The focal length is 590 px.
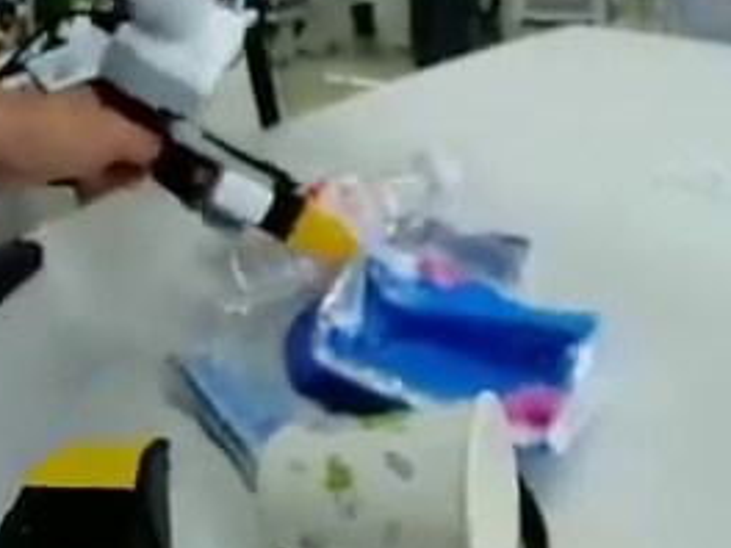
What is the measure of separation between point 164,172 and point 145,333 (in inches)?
5.55

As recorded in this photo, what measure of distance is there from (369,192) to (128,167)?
14.6 centimetres

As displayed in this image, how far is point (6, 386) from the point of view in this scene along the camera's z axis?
35.7cm

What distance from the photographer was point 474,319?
0.280 m

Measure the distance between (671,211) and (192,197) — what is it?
1.149 feet

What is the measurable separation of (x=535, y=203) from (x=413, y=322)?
214mm

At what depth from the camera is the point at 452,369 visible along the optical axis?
27.9 cm

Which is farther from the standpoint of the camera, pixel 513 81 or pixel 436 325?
pixel 513 81

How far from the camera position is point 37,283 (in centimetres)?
47.2

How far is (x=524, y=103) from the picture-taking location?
0.673m

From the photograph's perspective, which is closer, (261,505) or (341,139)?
(261,505)

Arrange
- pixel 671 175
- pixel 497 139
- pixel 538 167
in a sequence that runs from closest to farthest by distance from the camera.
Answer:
1. pixel 671 175
2. pixel 538 167
3. pixel 497 139

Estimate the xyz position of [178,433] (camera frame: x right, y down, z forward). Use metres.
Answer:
(-0.105, 0.089, 0.307)

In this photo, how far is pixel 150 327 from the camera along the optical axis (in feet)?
1.300

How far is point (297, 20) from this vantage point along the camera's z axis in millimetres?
4656

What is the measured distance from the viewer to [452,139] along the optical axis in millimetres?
607

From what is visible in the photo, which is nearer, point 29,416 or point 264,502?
point 264,502

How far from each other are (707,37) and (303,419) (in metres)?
1.192

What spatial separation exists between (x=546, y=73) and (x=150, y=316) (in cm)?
64.3

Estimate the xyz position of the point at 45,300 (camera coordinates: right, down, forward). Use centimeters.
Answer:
(-27.2, 3.0, 44.6)

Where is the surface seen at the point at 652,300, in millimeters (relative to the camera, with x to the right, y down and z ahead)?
(176, 20, 334)

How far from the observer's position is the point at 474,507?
166 mm

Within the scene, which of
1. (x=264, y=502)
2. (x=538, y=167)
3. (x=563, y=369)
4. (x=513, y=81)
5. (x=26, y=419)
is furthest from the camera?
(x=513, y=81)
